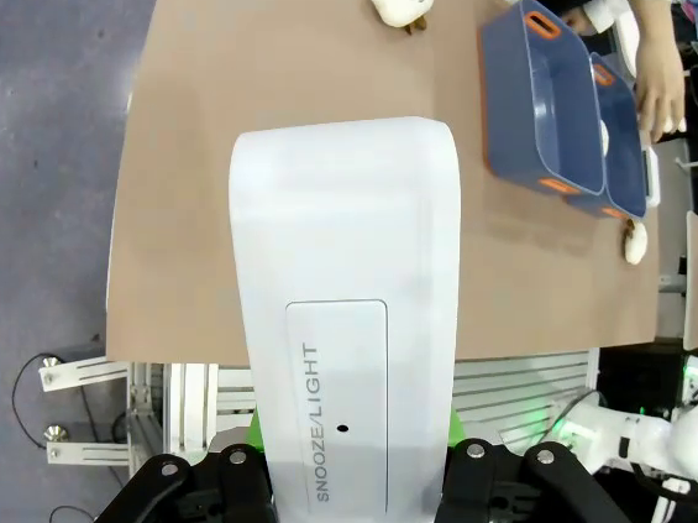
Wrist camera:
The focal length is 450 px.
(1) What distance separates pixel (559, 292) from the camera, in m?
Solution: I'd say 0.680 m.
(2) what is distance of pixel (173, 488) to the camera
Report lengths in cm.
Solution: That's 8.7 cm.
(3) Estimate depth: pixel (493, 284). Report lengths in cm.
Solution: Approximately 58.8 cm.
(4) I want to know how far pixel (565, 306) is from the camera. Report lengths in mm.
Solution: Roughly 692 mm.
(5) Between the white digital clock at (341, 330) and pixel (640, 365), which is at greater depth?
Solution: Pixel (640, 365) is the more distant one.
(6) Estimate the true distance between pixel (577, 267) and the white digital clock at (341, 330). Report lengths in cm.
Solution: They're about 74.8 cm apart.
